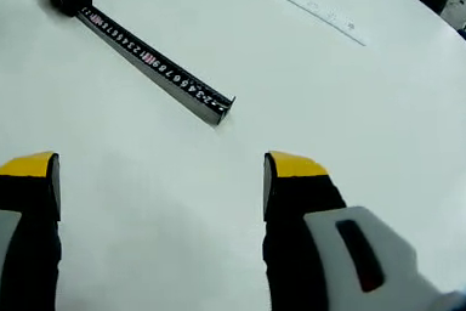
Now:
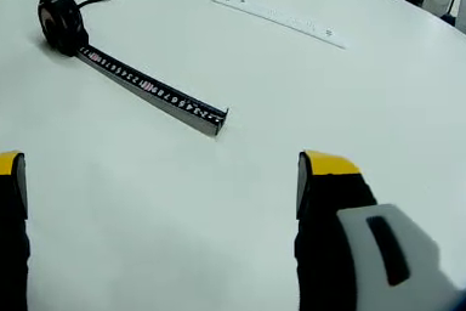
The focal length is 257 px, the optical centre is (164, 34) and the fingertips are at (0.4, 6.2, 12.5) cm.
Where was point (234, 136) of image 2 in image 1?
[237, 127]
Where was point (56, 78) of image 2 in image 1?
[54, 39]
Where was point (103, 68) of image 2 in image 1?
[104, 33]
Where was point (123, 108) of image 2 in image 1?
[123, 81]
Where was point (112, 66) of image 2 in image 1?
[113, 31]
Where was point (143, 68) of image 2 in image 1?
[148, 37]
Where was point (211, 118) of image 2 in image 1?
[215, 105]
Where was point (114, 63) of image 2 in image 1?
[116, 29]
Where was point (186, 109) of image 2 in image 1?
[188, 91]
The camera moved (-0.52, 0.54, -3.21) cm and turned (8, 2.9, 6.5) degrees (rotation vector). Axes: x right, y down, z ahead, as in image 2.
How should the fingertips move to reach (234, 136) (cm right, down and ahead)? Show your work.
In image 1: (237, 127)
Lens distortion: too large to triangulate
Depth: about 25.5 cm
Right of the camera: about 7.6 cm
Down from the camera: about 11.0 cm
Offset = (right, down, depth) - fingertips = (7.6, 11.0, 25.5) - (0.4, 6.2, 12.5) = (7.2, 4.8, 13.0) cm
Would closing now pinch that exact spot? no
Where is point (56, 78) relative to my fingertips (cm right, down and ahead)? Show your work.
In image 1: (54, 39)
Lens distortion: small
Corrected for the turn = (54, 39) rotated by (-8, -2.9, -6.5) degrees = (40, 89)
Parallax in x = 40 - 56 = -16 px
Pixels from centre = 40 - 164 = -124 px
Depth = (focal length * move right - pixels from centre * move ahead) / parallax = (257 * (-0.52) - (-124) * (-3.21)) / (-16) = (-133.64 - 398.04) / (-16) = -531.68 / (-16) = 33.2 cm
Right of the camera: about -15.0 cm
Down from the camera: about 6.1 cm
Offset = (right, down, depth) - fingertips = (-15.0, 6.1, 33.2) - (0.4, 6.2, 12.5) = (-15.4, -0.1, 20.7) cm
Would closing now pinch that exact spot? no
